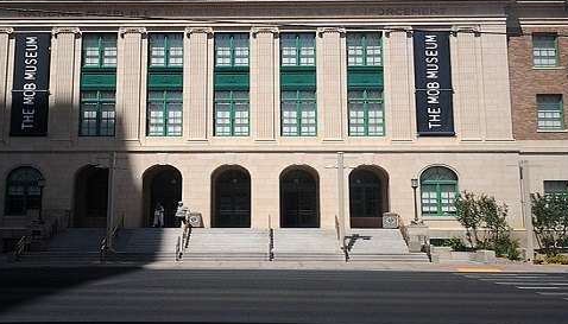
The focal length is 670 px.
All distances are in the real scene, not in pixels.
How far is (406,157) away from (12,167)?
23.9m

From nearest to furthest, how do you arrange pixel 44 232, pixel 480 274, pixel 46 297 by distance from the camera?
1. pixel 46 297
2. pixel 480 274
3. pixel 44 232

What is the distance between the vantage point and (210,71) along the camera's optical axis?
40.9 metres

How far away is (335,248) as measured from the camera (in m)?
34.6

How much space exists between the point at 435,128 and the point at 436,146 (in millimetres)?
1088

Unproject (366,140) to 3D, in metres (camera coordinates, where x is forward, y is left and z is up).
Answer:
(40.50, -4.99, 1.31)

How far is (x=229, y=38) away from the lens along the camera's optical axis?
41489 millimetres

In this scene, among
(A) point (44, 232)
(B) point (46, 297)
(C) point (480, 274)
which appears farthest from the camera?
(A) point (44, 232)

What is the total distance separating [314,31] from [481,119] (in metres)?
11.5

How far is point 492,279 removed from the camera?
2367 centimetres

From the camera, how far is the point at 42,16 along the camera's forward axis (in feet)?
134

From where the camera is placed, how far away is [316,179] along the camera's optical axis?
138 feet

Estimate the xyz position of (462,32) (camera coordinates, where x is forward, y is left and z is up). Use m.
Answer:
(41.07, -10.98, 7.97)

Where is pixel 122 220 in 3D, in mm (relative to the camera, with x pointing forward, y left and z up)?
(39151, 9516, -3438)

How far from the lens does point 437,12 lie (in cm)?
4108

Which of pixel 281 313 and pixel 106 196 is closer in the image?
pixel 281 313

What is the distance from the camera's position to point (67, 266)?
29371mm

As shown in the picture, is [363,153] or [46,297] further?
[363,153]

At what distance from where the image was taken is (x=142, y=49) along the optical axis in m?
41.0

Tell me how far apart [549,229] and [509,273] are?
11.7 meters

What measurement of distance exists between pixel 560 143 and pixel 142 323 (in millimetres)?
34948

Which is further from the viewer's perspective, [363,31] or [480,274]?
[363,31]

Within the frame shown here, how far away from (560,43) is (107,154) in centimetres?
2896
